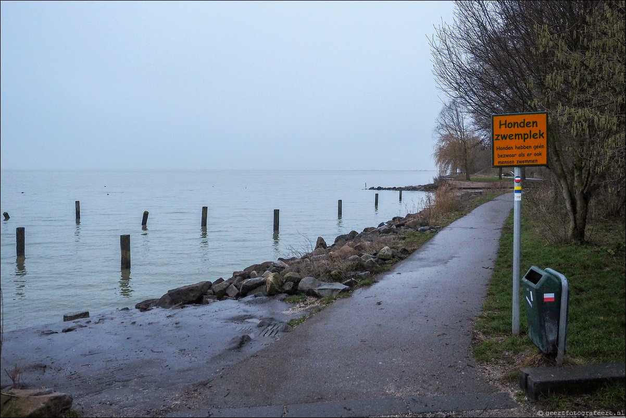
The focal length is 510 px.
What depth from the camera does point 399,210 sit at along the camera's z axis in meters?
43.1

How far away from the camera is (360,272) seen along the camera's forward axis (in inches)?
405

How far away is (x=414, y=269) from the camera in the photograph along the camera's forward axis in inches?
428

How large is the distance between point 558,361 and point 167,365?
4.35 metres

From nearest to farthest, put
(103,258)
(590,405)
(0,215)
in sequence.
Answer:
(590,405), (103,258), (0,215)

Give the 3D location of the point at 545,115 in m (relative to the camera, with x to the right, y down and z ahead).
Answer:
(2.62, -1.05, 5.74)

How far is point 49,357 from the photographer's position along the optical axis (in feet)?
23.5

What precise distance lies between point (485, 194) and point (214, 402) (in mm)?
35010

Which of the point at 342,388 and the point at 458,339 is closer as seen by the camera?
the point at 342,388

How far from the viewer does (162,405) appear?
484cm

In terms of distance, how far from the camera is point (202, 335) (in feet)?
25.0

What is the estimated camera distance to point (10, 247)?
22359mm

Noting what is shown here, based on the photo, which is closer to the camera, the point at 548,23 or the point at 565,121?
the point at 565,121

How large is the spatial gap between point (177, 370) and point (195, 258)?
554 inches

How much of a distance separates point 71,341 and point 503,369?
6538mm

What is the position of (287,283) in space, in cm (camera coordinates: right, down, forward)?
(-49, 144, 985)

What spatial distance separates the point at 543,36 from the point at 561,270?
392cm

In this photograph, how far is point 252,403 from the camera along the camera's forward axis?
4699 mm

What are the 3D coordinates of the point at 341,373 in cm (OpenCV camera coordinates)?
(30, 172, 530)

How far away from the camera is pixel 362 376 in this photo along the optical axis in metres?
5.22

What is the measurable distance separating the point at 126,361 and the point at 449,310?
4.59 m

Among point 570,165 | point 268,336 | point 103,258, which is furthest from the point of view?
point 103,258

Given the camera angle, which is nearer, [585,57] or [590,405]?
[590,405]
